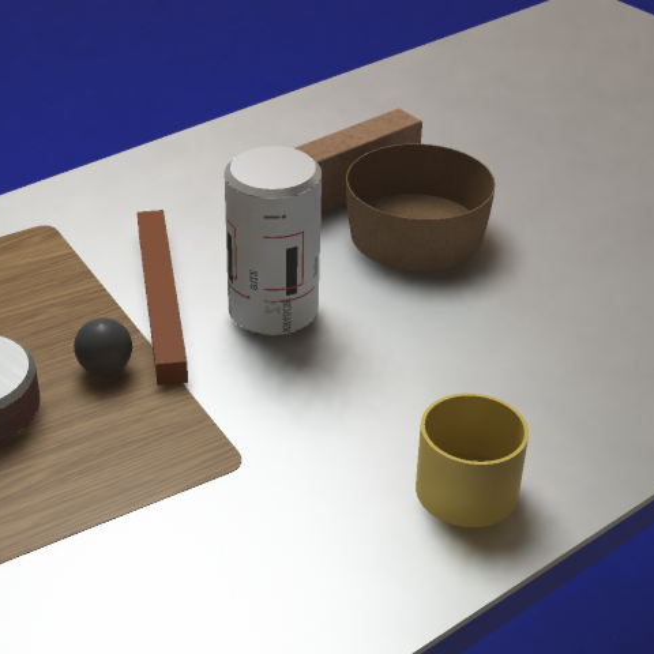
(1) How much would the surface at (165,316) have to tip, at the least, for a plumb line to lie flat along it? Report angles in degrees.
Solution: 90 degrees.
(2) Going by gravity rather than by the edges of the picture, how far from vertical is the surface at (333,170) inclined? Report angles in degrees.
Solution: 0 degrees.
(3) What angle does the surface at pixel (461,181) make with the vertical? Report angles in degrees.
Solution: 6 degrees.
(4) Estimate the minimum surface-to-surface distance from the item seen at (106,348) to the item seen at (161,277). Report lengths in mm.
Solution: 14 millimeters.
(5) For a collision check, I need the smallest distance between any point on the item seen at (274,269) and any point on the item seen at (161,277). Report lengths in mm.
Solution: 37 millimeters.
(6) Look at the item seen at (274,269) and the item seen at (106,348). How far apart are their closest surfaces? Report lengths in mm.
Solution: 82 millimeters.
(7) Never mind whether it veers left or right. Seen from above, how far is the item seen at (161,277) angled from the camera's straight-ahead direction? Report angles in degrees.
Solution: 12 degrees.
